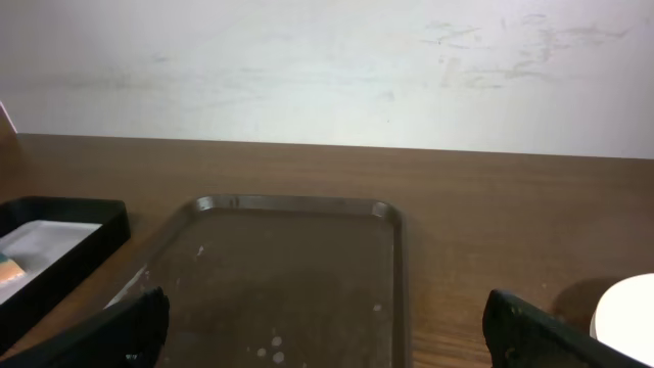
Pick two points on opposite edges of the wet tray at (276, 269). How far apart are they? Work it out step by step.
Physical span: about 28.9 cm
Edges: (130, 280), (404, 282)
Span in the image = sqrt((404 - 130)^2 + (282 - 280)^2) = 274 px
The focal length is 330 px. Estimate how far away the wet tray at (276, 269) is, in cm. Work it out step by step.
Depth = focal length * physical span / span in the image = 330 * 28.9 / 274 = 34.8 cm
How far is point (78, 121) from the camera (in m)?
0.80
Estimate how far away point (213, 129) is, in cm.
71.0
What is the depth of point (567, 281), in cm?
32.2
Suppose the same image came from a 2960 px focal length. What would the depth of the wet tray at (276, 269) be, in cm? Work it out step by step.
Depth = focal length * physical span / span in the image = 2960 * 28.9 / 274 = 312.2 cm
